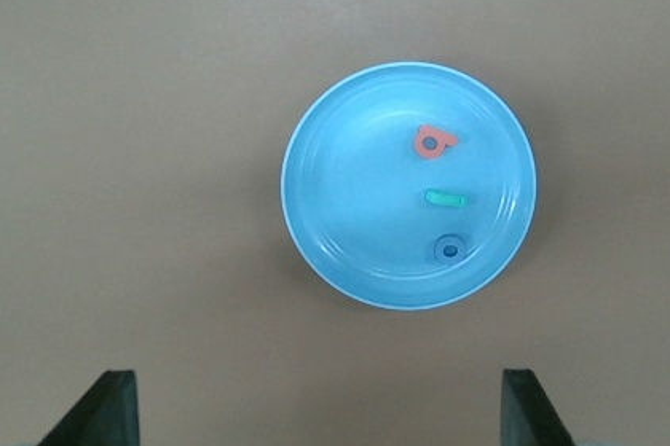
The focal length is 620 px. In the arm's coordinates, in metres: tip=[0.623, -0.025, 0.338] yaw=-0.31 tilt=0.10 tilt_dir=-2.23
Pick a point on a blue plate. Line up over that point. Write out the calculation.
Blue plate: at (410, 171)
Where the gripper would land: (362, 152)
Error right in the picture ~ 0.039 m
Error up in the picture ~ -0.016 m
Picture right, in the arm's axes = (cos(yaw), sin(yaw)) = (cos(-0.31), sin(-0.31)) = (0.952, -0.305)
Picture up, in the arm's axes = (-sin(yaw), cos(yaw)) = (0.305, 0.952)
Move = error right * picture right + error up * picture up = 0.039 * (0.952, -0.305) + (-0.016) * (0.305, 0.952) = (0.032, -0.027) m
New position = tip + move = (0.623, -0.025) + (0.032, -0.027) = (0.655, -0.052) m
Distance to move = sqrt(0.032**2 + (-0.027)**2) = 0.042 m
Lined up before moving (within 0.02 m)? 0.042 >= 0.02, so no
